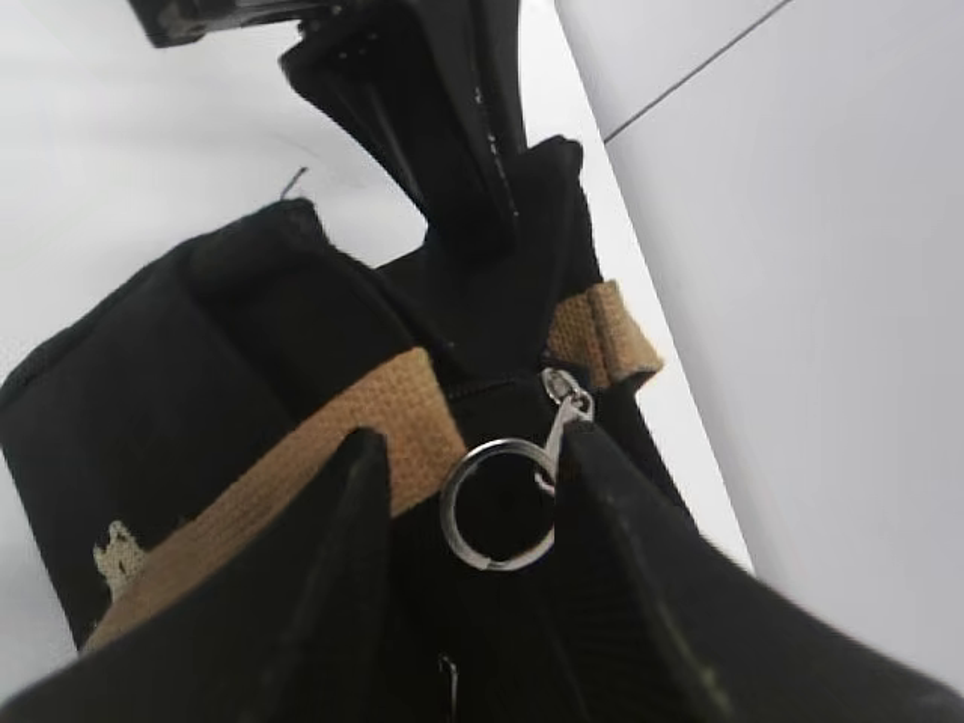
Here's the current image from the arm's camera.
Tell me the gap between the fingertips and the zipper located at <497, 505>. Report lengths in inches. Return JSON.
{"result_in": 0.9}
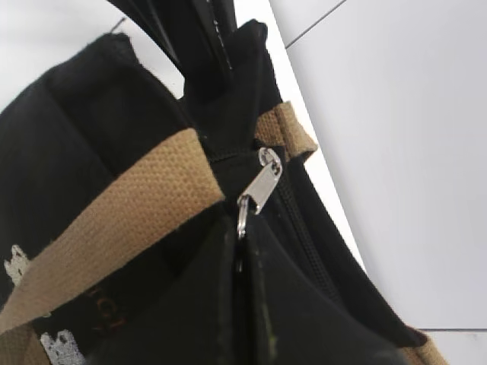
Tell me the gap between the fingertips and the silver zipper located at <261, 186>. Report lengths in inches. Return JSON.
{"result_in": 0.9}
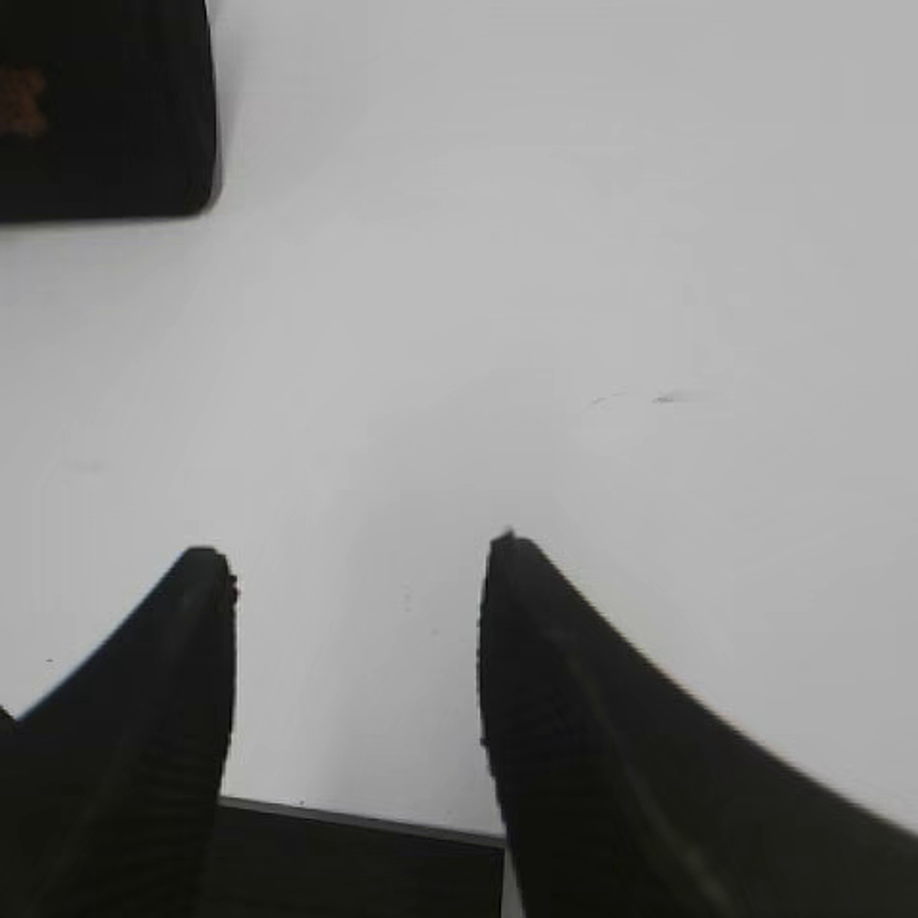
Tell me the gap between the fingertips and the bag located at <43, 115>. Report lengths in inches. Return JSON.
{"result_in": 13.3}
